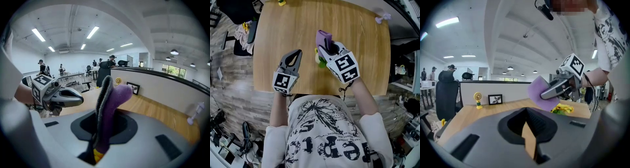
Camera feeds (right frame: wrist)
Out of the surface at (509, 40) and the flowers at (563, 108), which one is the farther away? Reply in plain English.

Between the surface at (509, 40) and the flowers at (563, 108), the one lying at greater depth is the surface at (509, 40).

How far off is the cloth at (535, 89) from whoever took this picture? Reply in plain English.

The scene depth at the cloth at (535, 89) is 0.18 meters.

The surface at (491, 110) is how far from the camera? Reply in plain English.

From the lens, the surface at (491, 110) is about 0.34 meters away.

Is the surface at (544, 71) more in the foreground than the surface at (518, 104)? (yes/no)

No.

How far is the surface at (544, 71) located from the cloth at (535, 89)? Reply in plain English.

A straight line from the surface at (544, 71) to the cloth at (535, 89) would be 6.01 meters long.

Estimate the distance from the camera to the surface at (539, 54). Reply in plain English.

Measured from the camera, the surface at (539, 54) is 3.85 meters away.

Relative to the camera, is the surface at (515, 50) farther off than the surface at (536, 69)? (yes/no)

No.

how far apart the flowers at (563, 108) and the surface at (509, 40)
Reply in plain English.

The distance of the flowers at (563, 108) from the surface at (509, 40) is about 3.79 meters.

